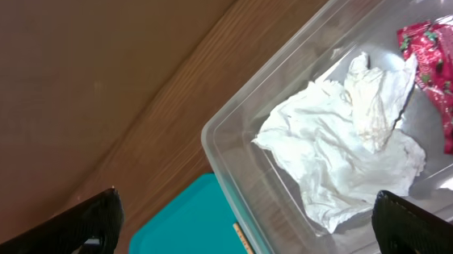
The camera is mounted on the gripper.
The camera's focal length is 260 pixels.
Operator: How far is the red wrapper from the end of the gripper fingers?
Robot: about 266 millimetres
